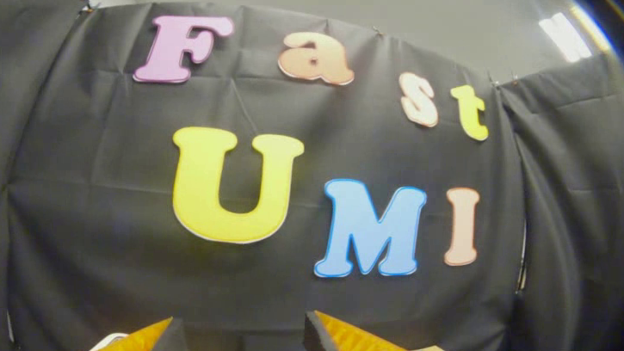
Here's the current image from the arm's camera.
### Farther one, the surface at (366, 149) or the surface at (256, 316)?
The surface at (366, 149)

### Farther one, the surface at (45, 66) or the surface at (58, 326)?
The surface at (45, 66)

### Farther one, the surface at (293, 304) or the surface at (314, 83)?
The surface at (314, 83)

